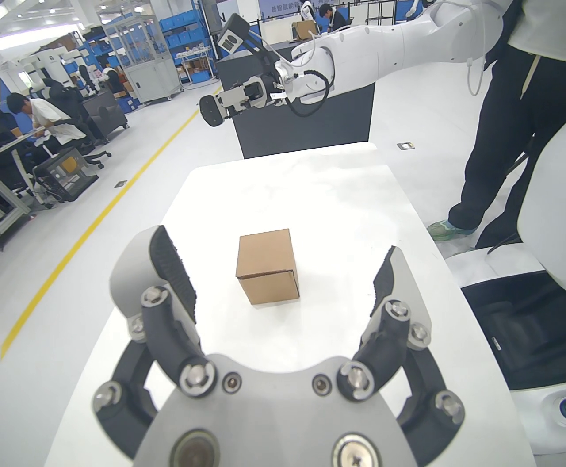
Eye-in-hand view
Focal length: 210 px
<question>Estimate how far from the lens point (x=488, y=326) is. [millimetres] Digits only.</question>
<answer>613</answer>
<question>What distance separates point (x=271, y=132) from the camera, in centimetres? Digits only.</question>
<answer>116</answer>
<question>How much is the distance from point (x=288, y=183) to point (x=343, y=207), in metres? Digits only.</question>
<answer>0.17</answer>
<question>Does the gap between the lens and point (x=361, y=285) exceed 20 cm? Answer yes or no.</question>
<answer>yes</answer>
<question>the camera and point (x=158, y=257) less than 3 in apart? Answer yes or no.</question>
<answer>no</answer>
